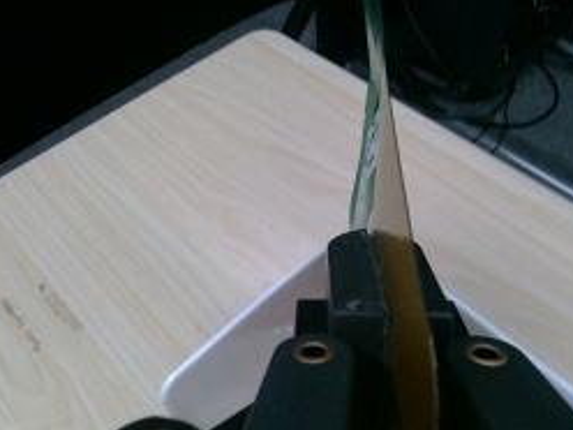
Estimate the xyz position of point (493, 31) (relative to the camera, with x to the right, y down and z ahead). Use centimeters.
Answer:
(51.3, -45.5, 122.7)

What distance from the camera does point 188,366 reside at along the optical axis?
0.22m

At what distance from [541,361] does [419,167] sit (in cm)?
17.0

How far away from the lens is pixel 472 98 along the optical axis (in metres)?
1.40

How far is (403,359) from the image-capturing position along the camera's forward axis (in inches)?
2.92

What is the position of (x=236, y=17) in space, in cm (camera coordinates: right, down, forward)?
(-12.8, -51.8, 134.6)

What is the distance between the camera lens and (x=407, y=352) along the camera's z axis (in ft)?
0.24

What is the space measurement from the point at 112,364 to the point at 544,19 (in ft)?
5.12

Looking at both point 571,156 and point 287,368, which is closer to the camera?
point 287,368

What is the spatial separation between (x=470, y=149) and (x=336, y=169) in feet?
0.37

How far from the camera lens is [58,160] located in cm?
42.5

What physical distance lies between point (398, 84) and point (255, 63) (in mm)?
1021

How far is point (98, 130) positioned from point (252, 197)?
6.22 inches

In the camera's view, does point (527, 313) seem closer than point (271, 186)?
Yes

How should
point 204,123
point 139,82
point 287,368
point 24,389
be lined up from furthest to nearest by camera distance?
point 139,82
point 204,123
point 24,389
point 287,368

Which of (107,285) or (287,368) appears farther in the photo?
(107,285)

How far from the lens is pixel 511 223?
1.166 ft

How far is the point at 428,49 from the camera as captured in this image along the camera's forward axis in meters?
1.34

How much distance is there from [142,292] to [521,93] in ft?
4.53

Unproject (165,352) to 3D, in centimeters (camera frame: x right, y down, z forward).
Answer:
(-7.5, 8.6, 31.7)

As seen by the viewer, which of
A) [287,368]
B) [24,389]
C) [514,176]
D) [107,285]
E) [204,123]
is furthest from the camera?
[204,123]

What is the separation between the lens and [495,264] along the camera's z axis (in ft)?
1.10

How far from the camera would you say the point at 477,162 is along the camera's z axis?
0.39 meters
